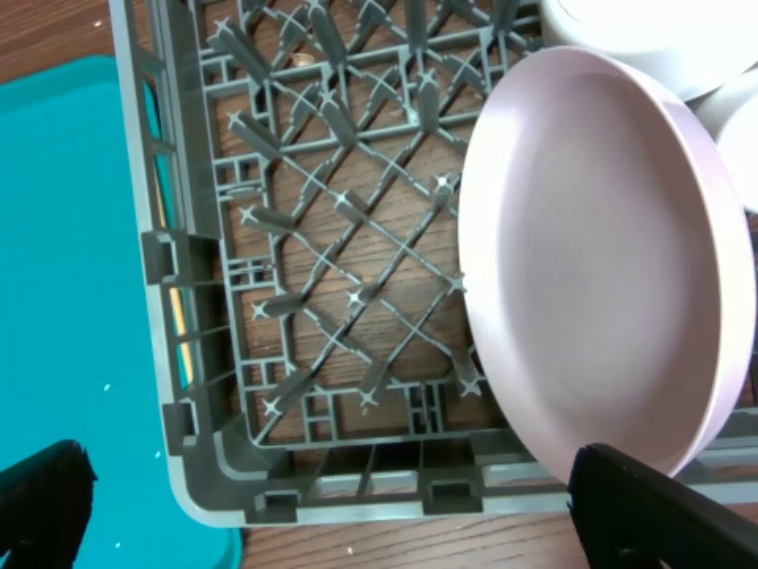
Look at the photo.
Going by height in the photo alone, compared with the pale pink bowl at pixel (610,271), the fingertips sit lower.
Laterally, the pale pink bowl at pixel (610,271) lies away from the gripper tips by 11.7 cm right.
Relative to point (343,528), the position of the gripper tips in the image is higher.
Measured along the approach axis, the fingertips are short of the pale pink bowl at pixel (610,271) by 12.7 cm.
